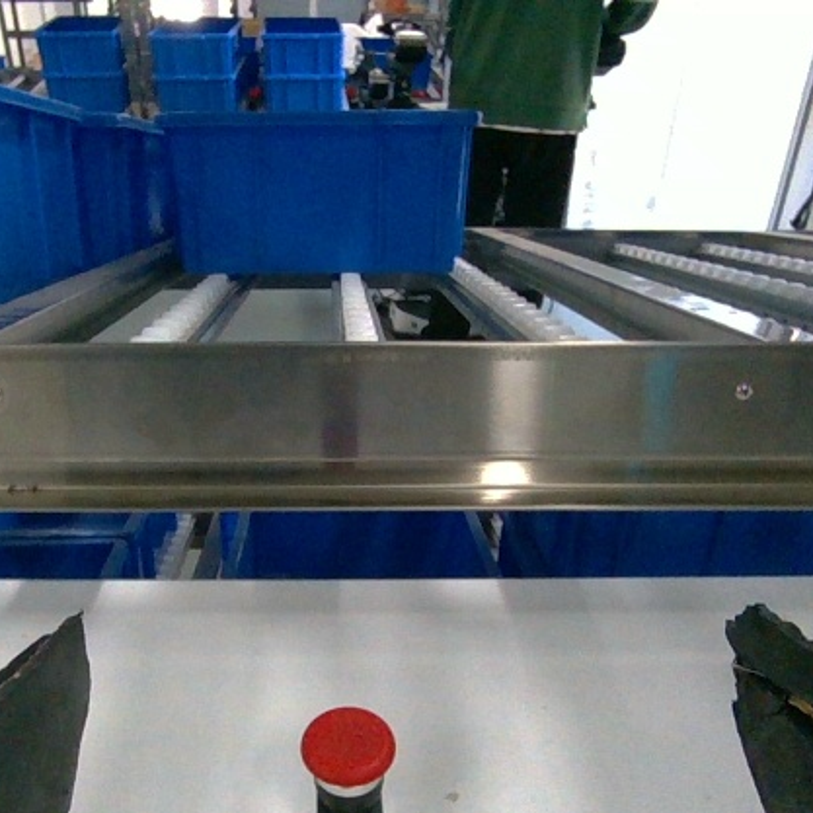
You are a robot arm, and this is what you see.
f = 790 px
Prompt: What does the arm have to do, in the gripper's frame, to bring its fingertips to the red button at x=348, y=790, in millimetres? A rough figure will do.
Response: Left by 2 mm, down by 189 mm and forward by 130 mm

